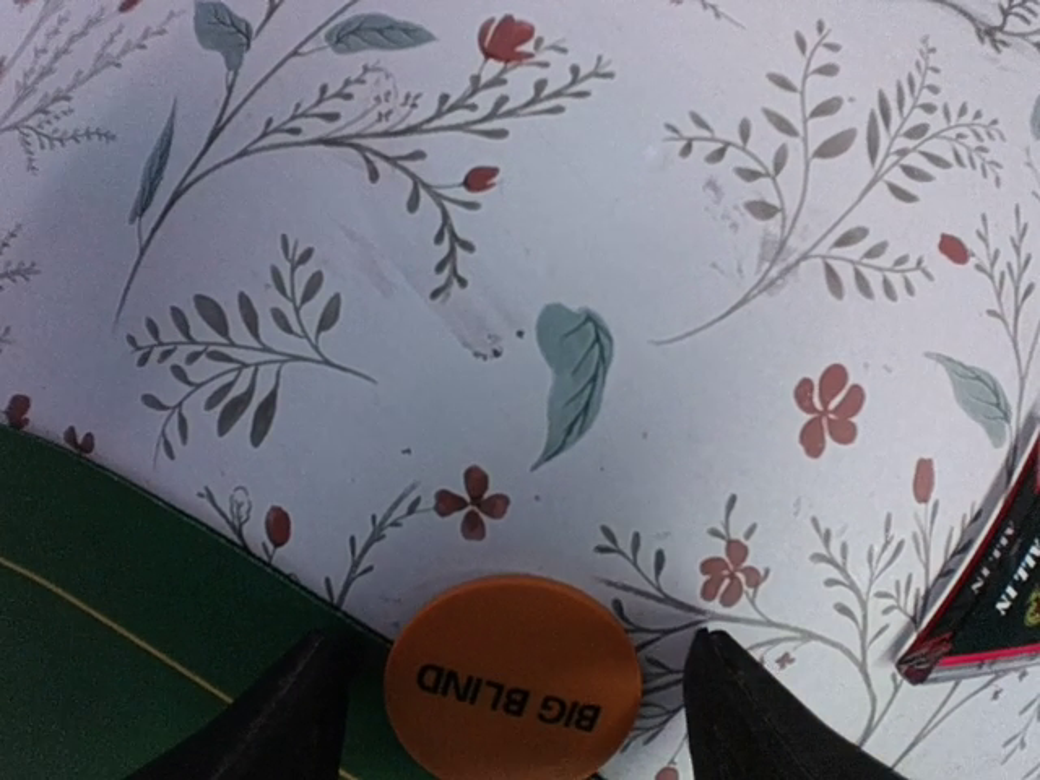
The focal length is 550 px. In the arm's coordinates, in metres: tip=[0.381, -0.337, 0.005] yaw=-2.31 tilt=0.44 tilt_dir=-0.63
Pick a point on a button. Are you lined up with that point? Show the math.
Button: pixel (512, 691)
Spot straight below the gripper: (517, 663)
Gap right in the picture ~ -0.001 m
Gap up in the picture ~ -0.005 m
Picture right, in the arm's axes = (cos(yaw), sin(yaw)) = (cos(-2.31), sin(-2.31)) = (-0.674, -0.739)
Picture up, in the arm's axes = (-sin(yaw), cos(yaw)) = (0.739, -0.674)
Move = gap right * picture right + gap up * picture up = -0.001 * (-0.674, -0.739) + (-0.005) * (0.739, -0.674) = (-0.003, 0.004) m
Target = tip + move = (0.381, -0.337) + (-0.003, 0.004) = (0.378, -0.333) m
Length of the move = sqrt((-0.003)**2 + 0.004**2) = 0.005 m
Lined up (within 0.02 m)? 0.005 < 0.02, so yes
